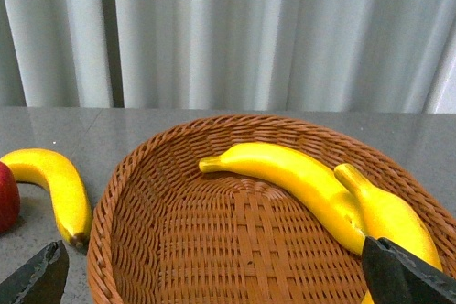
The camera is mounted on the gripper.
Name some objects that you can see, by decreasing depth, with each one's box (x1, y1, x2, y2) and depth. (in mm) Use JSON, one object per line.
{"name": "yellow banana", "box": [0, 148, 92, 247], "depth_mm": 377}
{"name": "yellow banana", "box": [199, 142, 364, 255], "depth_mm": 341}

